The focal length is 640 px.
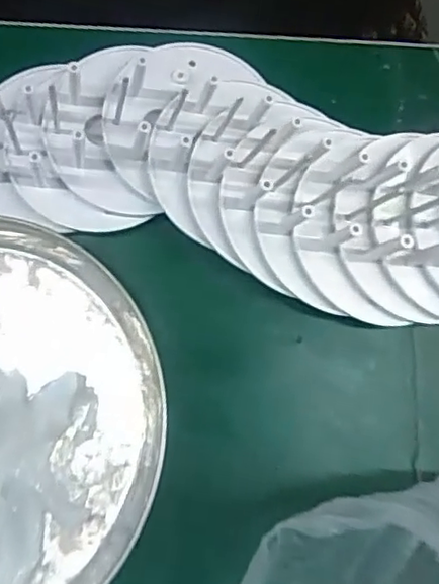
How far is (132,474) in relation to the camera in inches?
8.03

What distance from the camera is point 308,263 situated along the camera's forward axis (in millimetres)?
201

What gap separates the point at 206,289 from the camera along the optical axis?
21.9 centimetres

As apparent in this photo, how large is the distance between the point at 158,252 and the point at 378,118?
0.09 m

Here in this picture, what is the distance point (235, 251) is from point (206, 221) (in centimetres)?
1.3

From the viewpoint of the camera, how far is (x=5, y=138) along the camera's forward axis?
214mm

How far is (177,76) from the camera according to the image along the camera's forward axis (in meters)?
0.22

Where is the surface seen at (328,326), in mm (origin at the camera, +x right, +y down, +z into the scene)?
(36, 10, 214)

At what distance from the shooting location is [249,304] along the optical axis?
0.716ft

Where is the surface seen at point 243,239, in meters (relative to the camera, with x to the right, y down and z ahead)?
(0.008, -0.018, 0.203)

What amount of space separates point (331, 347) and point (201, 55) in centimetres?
11.2

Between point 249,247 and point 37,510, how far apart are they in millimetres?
101

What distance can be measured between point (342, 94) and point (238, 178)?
0.194 ft

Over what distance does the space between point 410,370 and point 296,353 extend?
1.44 inches

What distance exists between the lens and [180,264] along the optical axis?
0.719 feet

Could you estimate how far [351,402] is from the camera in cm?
21.0

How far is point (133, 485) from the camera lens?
0.666 feet

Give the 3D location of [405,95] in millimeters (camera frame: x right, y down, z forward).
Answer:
(69, -74, 228)
